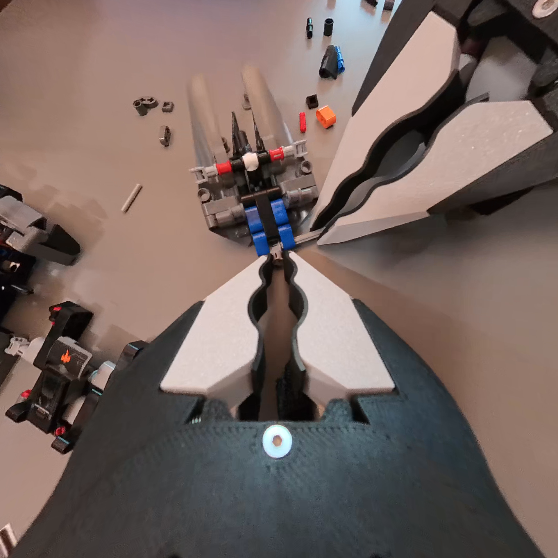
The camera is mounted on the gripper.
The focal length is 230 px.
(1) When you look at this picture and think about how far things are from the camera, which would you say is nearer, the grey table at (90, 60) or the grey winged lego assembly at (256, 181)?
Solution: grey winged lego assembly
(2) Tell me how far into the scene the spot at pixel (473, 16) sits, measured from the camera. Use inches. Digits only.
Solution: 3.2
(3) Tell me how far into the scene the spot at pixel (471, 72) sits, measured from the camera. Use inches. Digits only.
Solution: 3.9
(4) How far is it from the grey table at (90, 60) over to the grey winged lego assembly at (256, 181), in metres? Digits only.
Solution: 0.216
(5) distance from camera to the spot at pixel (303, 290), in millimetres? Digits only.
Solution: 100
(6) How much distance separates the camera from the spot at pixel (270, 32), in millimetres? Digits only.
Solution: 202
